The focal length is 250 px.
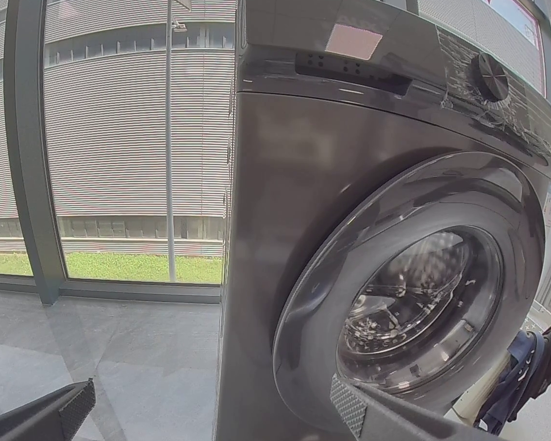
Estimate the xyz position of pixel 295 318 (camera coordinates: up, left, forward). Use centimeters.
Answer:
(-10.4, -2.5, 26.5)

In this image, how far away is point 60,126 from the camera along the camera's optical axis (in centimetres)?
76.9

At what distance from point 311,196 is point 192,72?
0.850 metres

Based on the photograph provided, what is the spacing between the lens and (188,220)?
3.303 ft

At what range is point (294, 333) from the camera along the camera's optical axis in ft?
0.891

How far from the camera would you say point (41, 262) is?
759 mm

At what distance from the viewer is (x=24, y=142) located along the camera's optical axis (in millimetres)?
645

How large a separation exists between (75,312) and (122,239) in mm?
393

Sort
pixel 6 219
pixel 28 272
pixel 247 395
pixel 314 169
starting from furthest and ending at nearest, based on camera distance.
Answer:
pixel 28 272
pixel 6 219
pixel 247 395
pixel 314 169

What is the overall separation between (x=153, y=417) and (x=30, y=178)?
989 mm

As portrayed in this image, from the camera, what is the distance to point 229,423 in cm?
35.9

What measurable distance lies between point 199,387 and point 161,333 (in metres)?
0.287

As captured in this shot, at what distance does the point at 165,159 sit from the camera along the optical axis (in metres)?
0.916

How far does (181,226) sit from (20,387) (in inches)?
33.66

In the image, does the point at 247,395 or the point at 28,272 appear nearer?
the point at 247,395

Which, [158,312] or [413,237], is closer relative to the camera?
[413,237]

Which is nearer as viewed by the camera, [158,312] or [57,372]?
[57,372]

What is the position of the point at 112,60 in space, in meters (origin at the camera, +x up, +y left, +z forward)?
(0.644, 0.571, 0.757)

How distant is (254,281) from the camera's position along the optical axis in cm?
27.9

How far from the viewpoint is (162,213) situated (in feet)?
3.205

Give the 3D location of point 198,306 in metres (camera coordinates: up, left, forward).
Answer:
(-0.371, 0.326, 1.015)

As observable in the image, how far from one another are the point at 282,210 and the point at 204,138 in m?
0.779

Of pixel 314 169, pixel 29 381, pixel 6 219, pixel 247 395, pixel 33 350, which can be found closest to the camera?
pixel 314 169
